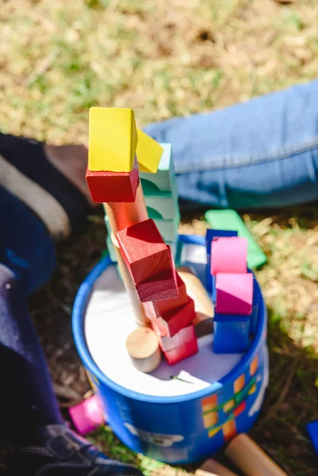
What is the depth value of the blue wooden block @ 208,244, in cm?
70.2
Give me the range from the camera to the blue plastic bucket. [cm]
69.0
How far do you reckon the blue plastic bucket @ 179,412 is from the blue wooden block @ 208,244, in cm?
14.1
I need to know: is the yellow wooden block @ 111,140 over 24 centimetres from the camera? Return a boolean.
True
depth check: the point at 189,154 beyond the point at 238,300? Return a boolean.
True
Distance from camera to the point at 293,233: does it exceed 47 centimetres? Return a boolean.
True
